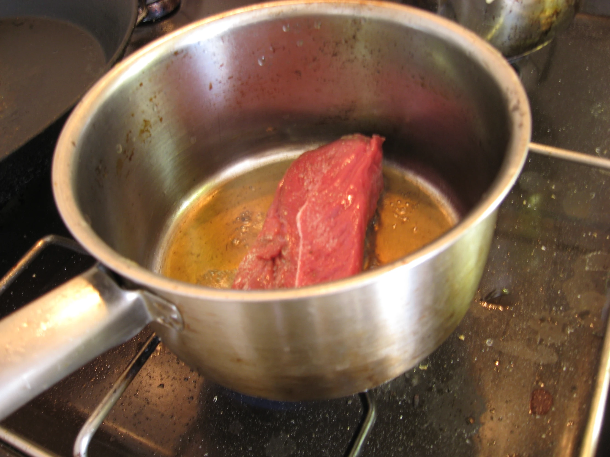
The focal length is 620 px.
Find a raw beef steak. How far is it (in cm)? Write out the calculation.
Position in the image: (317, 217)
Endpoints: (264, 288), (377, 136)
Apparent span = √((377 − 264)² + (288 − 136)²) = 189 px
Actual span ≈ 9.5 cm
Distance = focal length × actual span ÷ apparent span = 620 × 9.5 ÷ 189 = 31.2 cm
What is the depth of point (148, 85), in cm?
30.2
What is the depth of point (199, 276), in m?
0.324
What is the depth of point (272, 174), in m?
0.371
